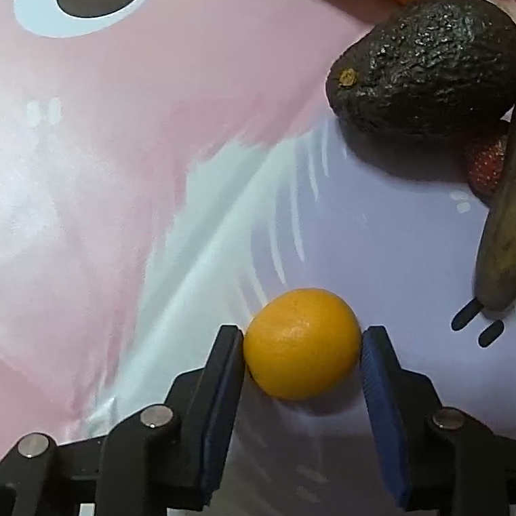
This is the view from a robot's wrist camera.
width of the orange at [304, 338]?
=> Something like 0.03 meters.
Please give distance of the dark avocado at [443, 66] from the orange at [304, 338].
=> About 0.09 meters apart.
